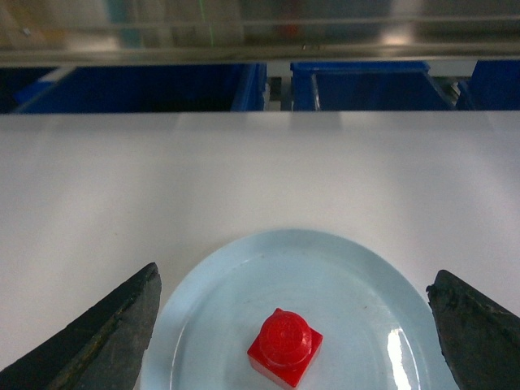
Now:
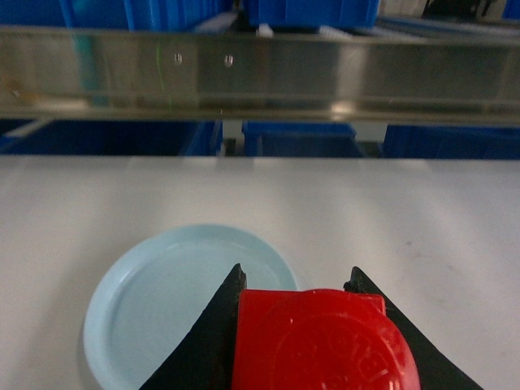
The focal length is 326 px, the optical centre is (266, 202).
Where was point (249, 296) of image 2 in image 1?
on the gripper
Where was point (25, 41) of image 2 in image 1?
out of view
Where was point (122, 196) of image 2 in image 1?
[170, 168]
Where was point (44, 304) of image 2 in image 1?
hidden
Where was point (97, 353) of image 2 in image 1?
out of view
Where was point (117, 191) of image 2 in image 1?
[163, 161]
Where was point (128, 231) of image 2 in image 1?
[183, 220]
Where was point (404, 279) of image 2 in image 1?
out of view
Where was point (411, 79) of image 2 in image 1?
out of view
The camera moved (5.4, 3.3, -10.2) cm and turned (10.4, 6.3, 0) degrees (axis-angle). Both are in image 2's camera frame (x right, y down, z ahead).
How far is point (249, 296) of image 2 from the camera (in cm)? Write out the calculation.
In image 1: it moves with the camera, so can't triangulate
Estimated depth: about 7.4 cm
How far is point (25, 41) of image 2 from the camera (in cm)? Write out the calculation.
In image 1: out of view, so can't triangulate
Estimated depth: about 33.9 cm
